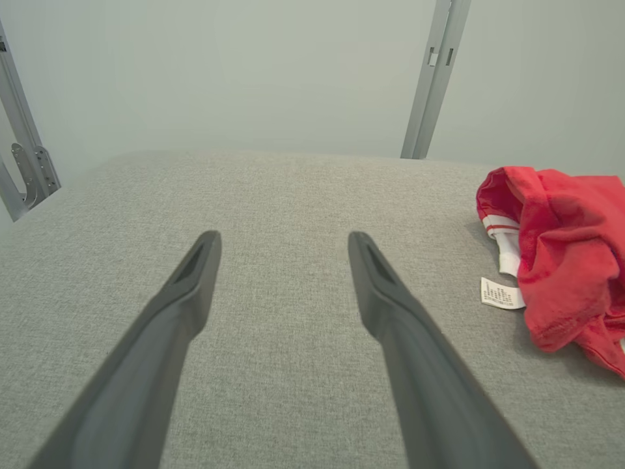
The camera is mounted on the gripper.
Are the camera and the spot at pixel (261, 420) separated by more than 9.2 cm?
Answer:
yes
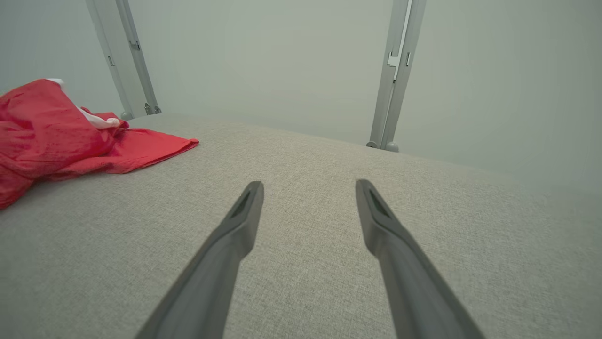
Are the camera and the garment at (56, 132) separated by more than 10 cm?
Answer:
yes
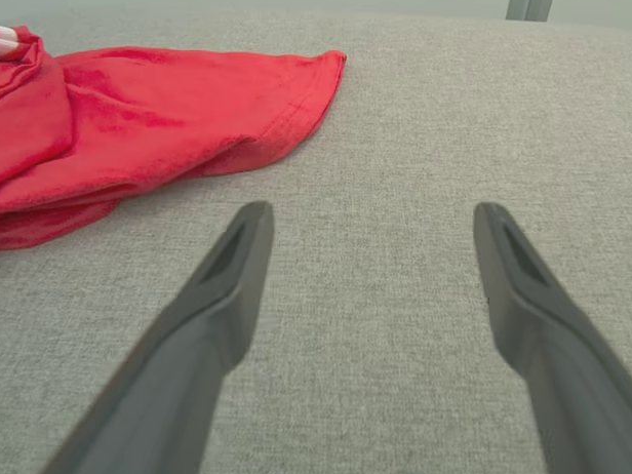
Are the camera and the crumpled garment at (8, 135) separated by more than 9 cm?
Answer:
yes
